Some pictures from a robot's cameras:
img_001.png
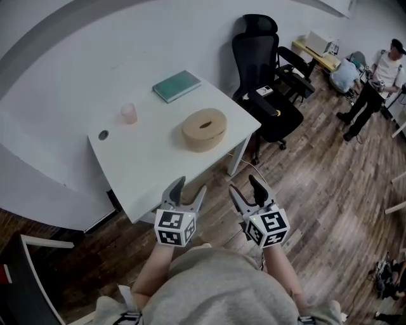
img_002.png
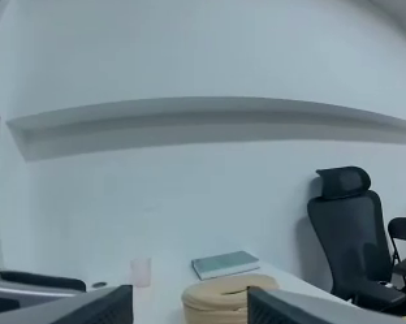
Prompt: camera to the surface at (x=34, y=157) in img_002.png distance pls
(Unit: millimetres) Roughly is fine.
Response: 760 millimetres.

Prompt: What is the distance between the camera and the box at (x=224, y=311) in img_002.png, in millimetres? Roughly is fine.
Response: 306 millimetres.

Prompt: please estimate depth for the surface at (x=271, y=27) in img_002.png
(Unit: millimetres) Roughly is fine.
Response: 1070 millimetres.

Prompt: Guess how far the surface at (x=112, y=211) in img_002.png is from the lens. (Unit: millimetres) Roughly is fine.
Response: 794 millimetres.

